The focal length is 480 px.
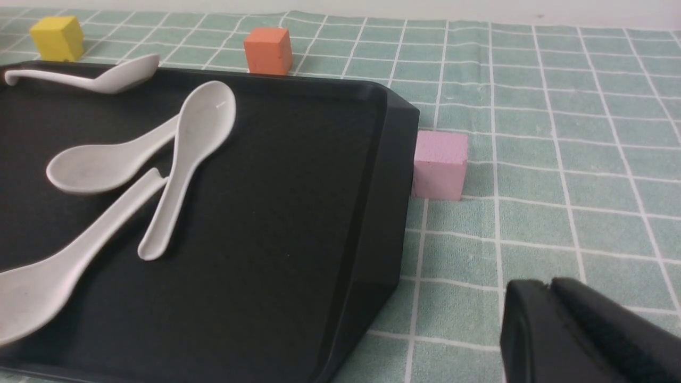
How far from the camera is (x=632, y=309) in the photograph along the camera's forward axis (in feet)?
0.872

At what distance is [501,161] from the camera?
366 millimetres

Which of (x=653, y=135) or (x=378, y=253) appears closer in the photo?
(x=378, y=253)

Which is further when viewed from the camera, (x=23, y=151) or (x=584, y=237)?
(x=23, y=151)

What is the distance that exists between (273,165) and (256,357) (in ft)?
0.517

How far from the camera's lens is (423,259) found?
11.72 inches

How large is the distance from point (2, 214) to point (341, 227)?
0.239 meters

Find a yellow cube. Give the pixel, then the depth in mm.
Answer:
(57,36), 484 mm

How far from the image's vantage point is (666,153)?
365mm

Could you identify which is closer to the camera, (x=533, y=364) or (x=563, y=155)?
(x=533, y=364)

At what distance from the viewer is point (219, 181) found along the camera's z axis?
356 mm

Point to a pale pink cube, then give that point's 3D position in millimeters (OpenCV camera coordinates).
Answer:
(439, 164), at (66, -21, 318)

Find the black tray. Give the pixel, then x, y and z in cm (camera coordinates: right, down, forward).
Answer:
(298, 224), at (-2.8, 1.9, 32.0)

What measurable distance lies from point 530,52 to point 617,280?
11.41 inches

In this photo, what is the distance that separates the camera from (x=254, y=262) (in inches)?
11.76

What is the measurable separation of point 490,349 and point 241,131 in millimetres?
256

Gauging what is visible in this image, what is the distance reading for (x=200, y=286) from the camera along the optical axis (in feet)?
0.943

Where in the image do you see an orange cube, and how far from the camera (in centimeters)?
(267, 50), 44.6 centimeters

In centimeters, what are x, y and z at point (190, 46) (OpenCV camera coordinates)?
(-16.6, -16.6, 53.5)

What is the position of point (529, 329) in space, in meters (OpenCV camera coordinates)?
(0.035, 0.025, 0.091)

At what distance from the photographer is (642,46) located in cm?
49.4
